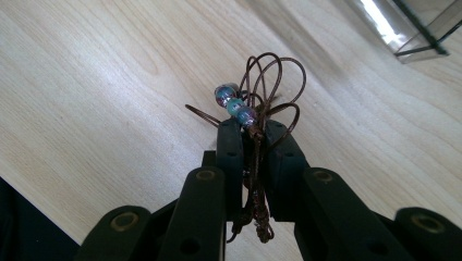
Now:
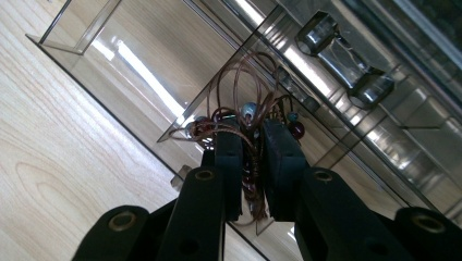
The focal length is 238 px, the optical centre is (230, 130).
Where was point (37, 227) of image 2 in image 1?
[44, 11]
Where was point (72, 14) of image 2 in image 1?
out of view
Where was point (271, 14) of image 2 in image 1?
out of view
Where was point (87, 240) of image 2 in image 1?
on the gripper
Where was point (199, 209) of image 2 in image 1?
on the gripper
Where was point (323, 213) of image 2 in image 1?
on the gripper
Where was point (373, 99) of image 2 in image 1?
moved
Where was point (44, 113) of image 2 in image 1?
out of view
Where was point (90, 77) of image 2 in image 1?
out of view
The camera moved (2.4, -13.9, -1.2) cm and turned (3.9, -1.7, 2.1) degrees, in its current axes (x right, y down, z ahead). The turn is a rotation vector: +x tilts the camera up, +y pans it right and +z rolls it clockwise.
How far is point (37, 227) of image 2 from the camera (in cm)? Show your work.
Match in image 1: (44, 11)
Lens distortion: small
Without the rotation = (44, 11) rotated by (-3.9, 1.7, -2.1) degrees = (57, 39)
Parallax in y = 39 - 227 = -188 px
Pixels from centre = 39 - 130 = -91 px
Depth = (focal length * move down - pixels from centre * move ahead) / parallax = (238 * (-13.9) - (-91) * (-1.2)) / (-188) = (-3308.2 - 109.2) / (-188) = -3417.4 / (-188) = 18.2 cm
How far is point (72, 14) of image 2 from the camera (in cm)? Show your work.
Match in image 1: out of view, so can't triangulate
Estimated depth ~ 16.8 cm
